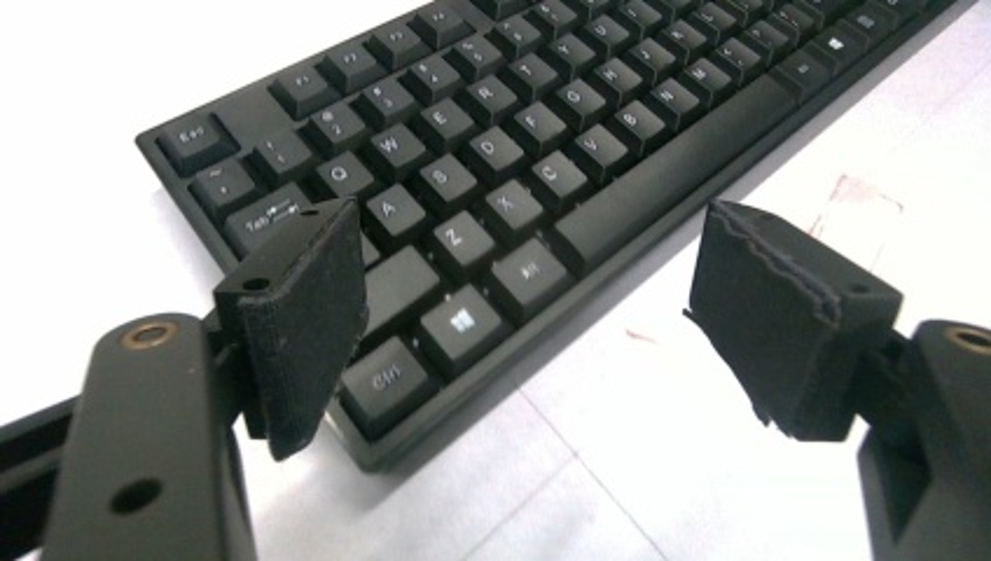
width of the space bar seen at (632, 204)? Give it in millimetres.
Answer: 17 mm
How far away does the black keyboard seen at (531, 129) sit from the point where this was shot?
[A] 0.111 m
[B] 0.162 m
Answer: [B]
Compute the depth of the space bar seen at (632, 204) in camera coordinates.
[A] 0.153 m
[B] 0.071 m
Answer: [A]
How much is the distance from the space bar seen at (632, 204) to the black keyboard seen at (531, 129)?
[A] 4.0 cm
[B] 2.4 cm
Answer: [A]
